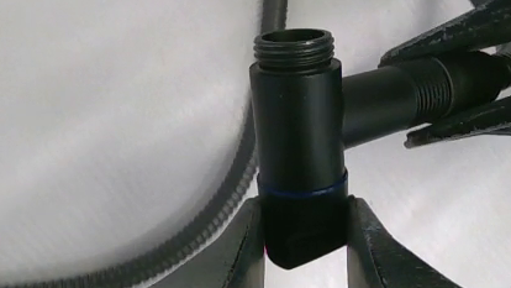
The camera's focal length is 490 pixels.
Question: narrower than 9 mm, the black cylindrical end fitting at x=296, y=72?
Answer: no

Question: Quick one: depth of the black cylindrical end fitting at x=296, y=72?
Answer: I'd say 11.1 cm.

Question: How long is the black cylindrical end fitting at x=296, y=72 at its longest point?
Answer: Probably 6.1 cm.

